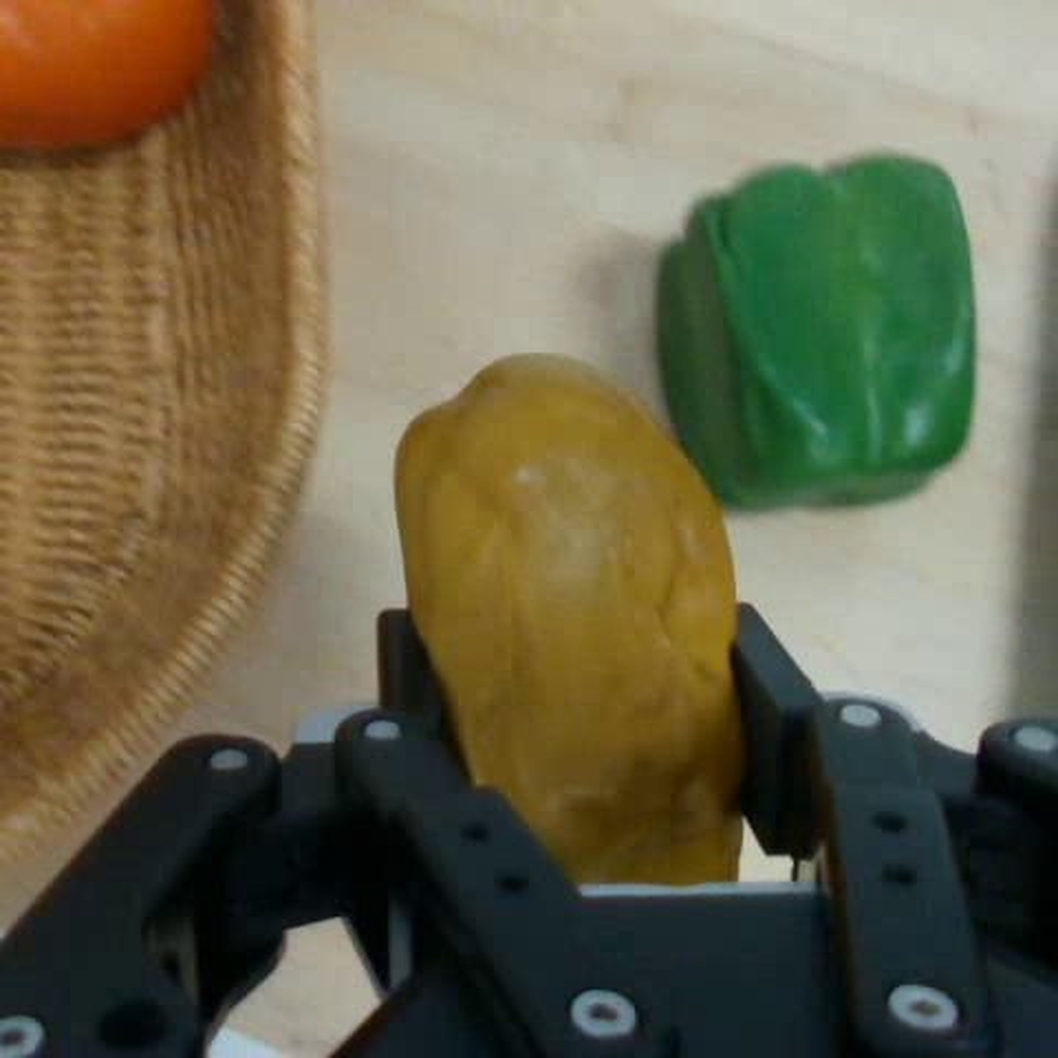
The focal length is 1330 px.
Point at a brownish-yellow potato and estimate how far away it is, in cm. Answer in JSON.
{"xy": [574, 607], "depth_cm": 16.8}
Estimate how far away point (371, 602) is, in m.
0.355
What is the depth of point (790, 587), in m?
0.351
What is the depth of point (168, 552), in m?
0.346
